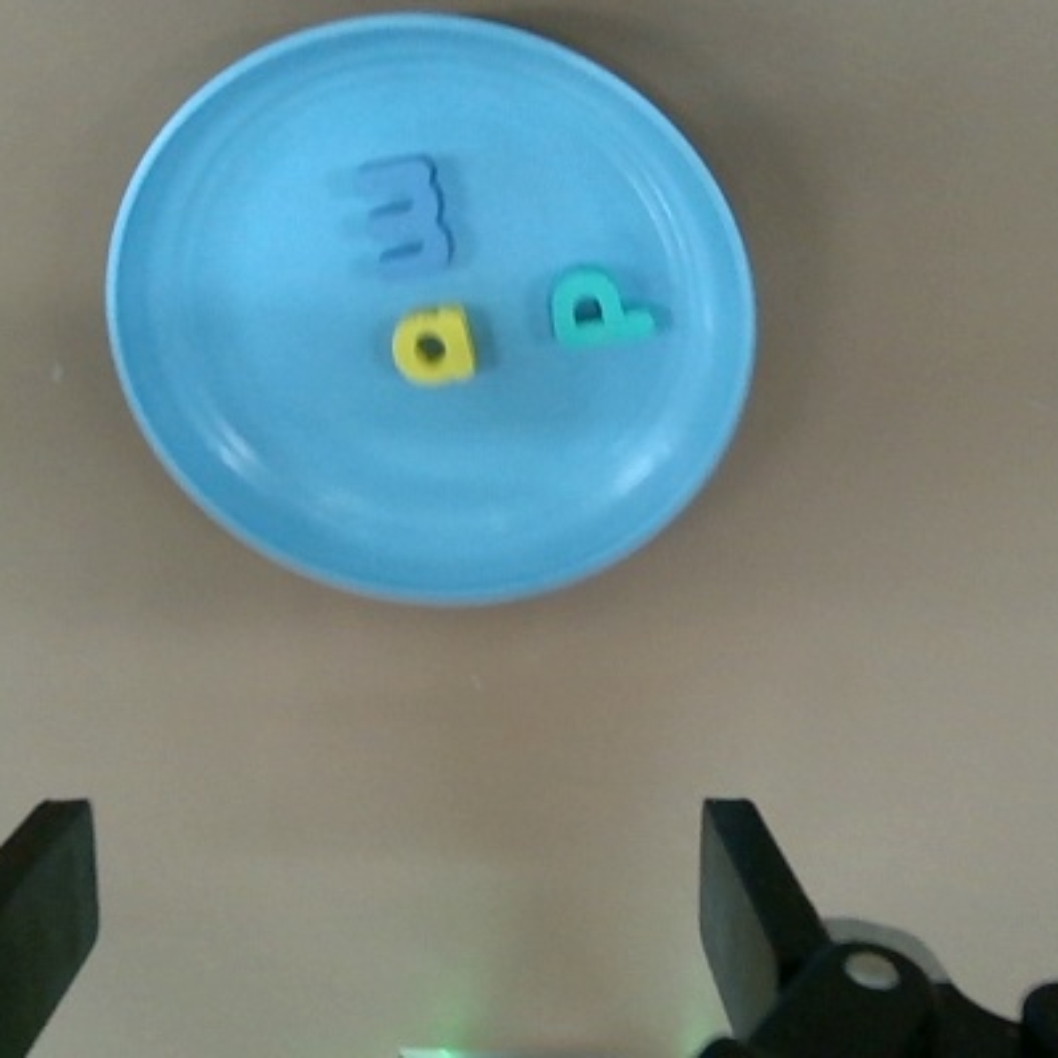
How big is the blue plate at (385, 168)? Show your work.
Actual size ≈ 19.5 cm
Edges: (118, 230), (746, 387)
Size in pixels = √((746 - 118)² + (387 - 230)²) = 647 px
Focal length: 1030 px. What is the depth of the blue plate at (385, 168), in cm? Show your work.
Distance = focal length × actual size / size in pixels = 1030 × 19.5 / 647 = 31.0 cm
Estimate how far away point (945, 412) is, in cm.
34.3
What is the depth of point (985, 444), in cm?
34.8
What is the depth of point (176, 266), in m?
0.317
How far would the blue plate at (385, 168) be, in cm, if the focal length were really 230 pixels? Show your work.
Distance = focal length × actual size / size in pixels = 230 × 19.5 / 647 = 6.9 cm
